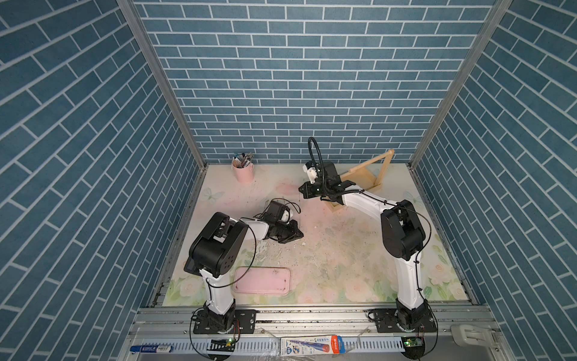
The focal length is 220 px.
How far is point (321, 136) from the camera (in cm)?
112.5
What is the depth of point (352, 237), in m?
0.963
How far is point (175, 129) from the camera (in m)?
1.018
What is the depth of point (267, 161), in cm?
126.1
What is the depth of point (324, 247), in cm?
93.4
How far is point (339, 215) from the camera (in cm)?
103.1
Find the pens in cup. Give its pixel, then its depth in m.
(244, 159), 1.023 m
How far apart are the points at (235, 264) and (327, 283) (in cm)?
36.6
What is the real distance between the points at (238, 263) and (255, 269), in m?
0.090
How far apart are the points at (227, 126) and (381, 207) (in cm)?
82.7
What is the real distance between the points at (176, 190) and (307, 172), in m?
0.615
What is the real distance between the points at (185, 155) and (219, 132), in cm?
20.3
